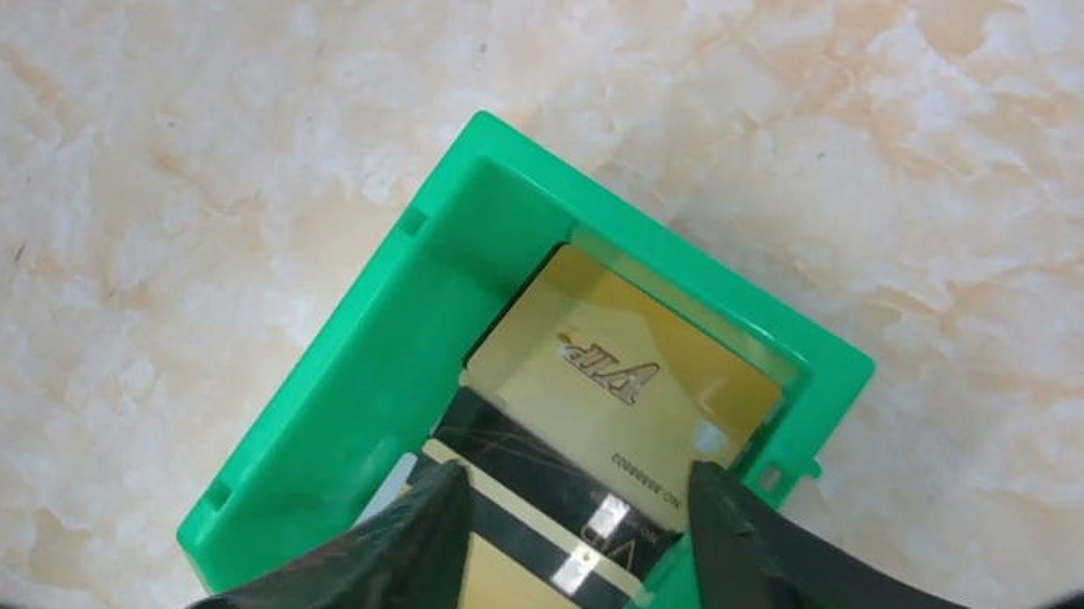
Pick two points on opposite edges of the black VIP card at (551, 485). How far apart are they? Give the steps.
Physical span ≈ 1.7 cm
Edges: (538, 506), (568, 462)
Span in pixels = sqrt((568 - 538)^2 + (506 - 462)^2) = 53 px
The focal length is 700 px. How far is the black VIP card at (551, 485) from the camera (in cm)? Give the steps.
Depth = focal length * physical span / span in pixels = 700 * 1.7 / 53 = 22.5 cm
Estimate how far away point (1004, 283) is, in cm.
22.5
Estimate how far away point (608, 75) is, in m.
0.262
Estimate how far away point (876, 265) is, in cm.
23.4
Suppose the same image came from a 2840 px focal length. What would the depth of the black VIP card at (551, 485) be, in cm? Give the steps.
Depth = focal length * physical span / span in pixels = 2840 * 1.7 / 53 = 91.1 cm
